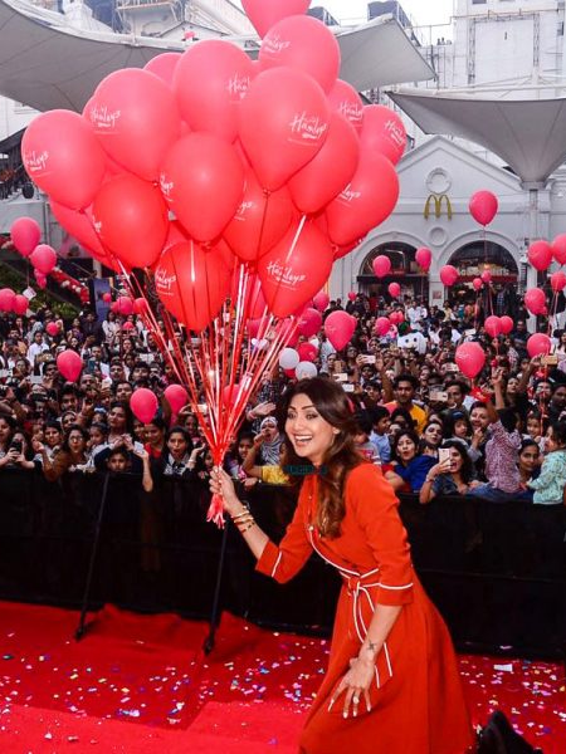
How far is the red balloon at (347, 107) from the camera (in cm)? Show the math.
Endpoints: (328, 92), (361, 122)
Physical size ~ 27.7 cm
Apparent size = sqrt((361 - 328)**2 + (122 - 92)**2) = 45 px
Focal length ~ 780 px
Depth = focal length * physical size / apparent size = 780 * 27.7 / 45 = 480.1 cm
